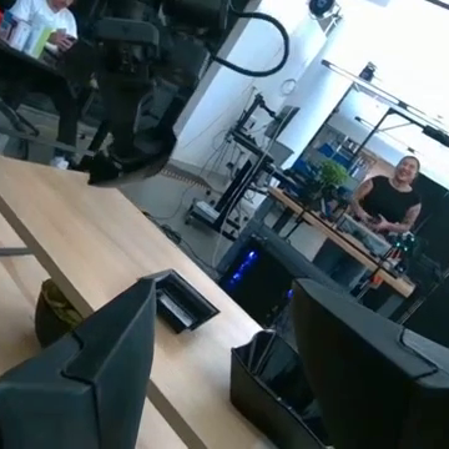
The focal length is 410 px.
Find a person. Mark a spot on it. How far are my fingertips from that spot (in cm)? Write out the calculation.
Where the fingertips would meet: pixel (228, 294), depth ≈ 10.9 cm
Person: pixel (397, 198), depth ≈ 335.2 cm
Ahead = object depth - fingertip depth = 335.2 - 10.9 = 324.3 cm
Right of the fingertips ≈ 171.9 cm
Down from the fingertips ≈ -23.6 cm
Total distance = sqrt(ahead^2 + right^2 + down^2) = sqrt(324.3^2 + 171.9^2 + (-23.6)^2) = 367.8 cm
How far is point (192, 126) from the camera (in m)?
4.89
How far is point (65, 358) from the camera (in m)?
0.06
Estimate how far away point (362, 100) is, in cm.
442.5
